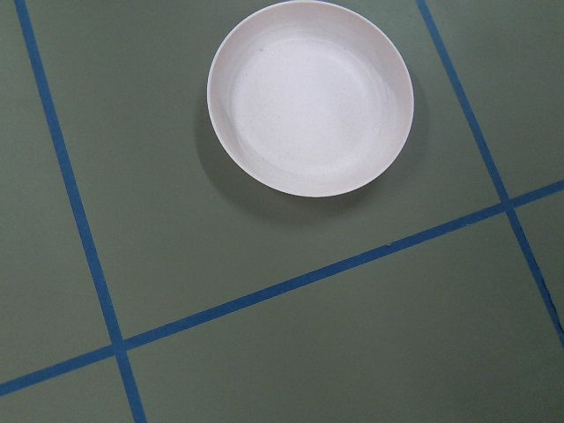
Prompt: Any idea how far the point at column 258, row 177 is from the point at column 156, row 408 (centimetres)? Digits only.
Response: 22.5

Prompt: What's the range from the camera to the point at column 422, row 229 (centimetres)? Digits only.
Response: 41.0

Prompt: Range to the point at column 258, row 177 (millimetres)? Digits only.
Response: 373

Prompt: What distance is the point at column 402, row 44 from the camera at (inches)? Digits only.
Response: 17.3

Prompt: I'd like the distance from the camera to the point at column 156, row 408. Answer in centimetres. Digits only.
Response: 36.3

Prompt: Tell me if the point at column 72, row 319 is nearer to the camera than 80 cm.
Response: Yes.

